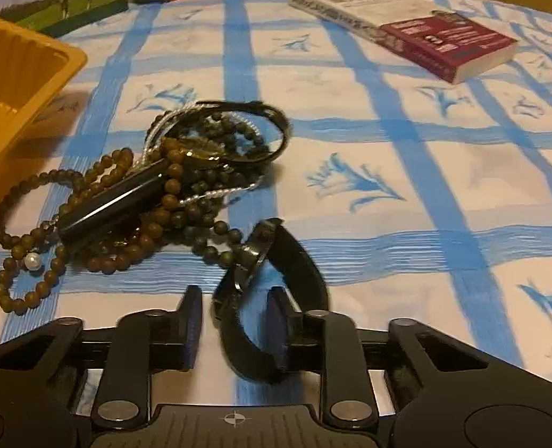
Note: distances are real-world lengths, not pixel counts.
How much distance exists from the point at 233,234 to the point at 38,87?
21.3 cm

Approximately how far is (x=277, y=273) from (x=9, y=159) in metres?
0.216

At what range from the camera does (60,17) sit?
0.390 metres

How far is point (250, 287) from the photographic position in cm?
17.6

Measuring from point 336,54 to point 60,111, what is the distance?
26.6 cm

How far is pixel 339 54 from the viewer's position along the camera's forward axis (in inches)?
14.58

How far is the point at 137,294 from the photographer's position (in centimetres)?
17.9

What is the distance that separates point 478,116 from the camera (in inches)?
12.06

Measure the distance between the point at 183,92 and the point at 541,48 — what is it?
21.85 inches

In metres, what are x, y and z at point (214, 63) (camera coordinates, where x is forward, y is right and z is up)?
(0.343, -0.056, 0.149)

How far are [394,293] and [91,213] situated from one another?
151 millimetres

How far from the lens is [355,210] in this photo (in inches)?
8.78

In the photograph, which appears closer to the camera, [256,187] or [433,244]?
[433,244]

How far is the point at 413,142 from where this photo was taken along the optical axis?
10.72 inches

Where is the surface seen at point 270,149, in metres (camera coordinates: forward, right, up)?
(0.258, -0.003, 0.049)

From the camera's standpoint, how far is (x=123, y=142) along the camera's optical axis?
259 mm

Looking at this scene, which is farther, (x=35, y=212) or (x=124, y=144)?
(x=124, y=144)

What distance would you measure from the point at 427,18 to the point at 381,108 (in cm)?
23.5

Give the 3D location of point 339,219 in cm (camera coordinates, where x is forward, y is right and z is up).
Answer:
(21.8, 3.5, 0.2)

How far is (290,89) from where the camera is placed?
0.312m

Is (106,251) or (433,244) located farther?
(433,244)

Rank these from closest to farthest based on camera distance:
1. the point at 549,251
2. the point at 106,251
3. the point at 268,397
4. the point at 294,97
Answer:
1. the point at 268,397
2. the point at 106,251
3. the point at 549,251
4. the point at 294,97

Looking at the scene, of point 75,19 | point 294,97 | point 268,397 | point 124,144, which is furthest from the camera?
point 75,19
